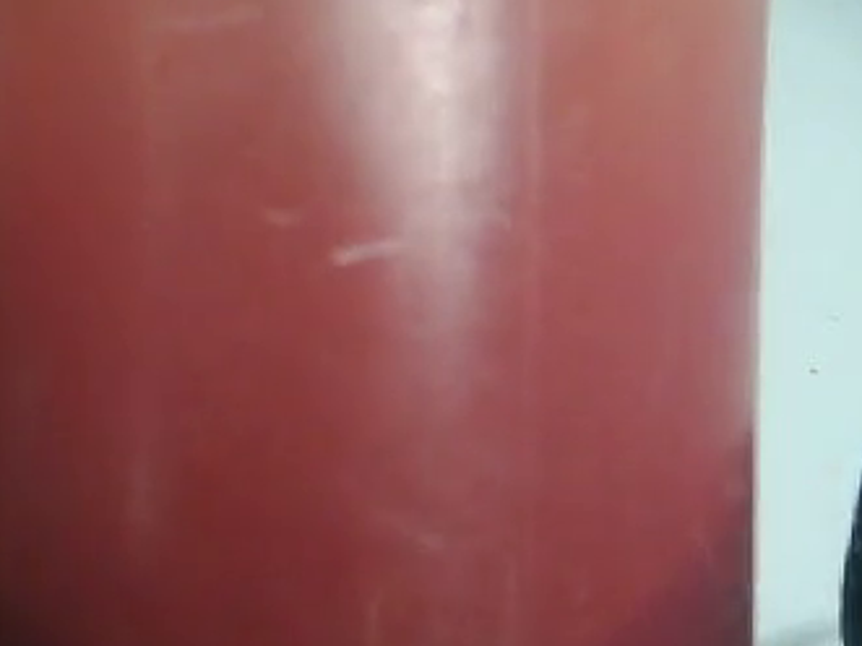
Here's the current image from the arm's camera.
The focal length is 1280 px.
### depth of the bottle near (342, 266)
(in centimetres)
8.0

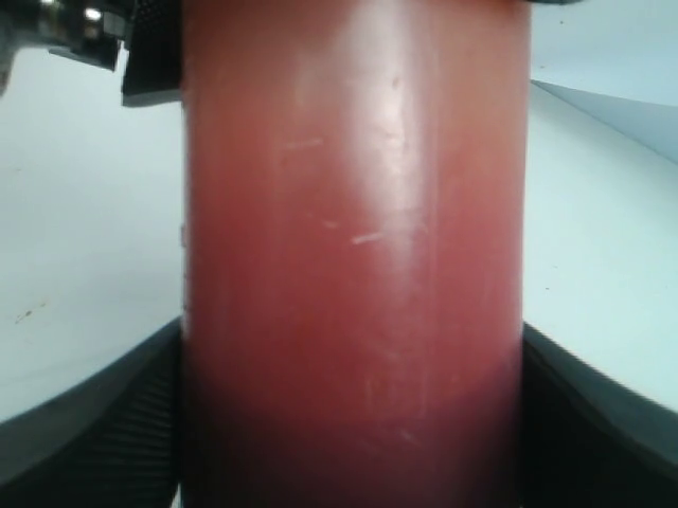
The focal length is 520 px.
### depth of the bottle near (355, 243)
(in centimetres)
8.3

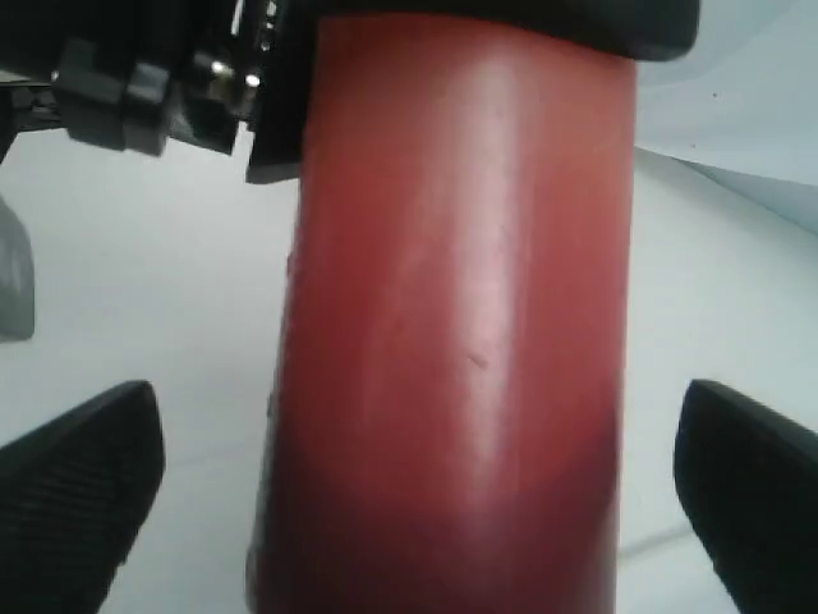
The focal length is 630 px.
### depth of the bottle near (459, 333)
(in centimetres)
8.9

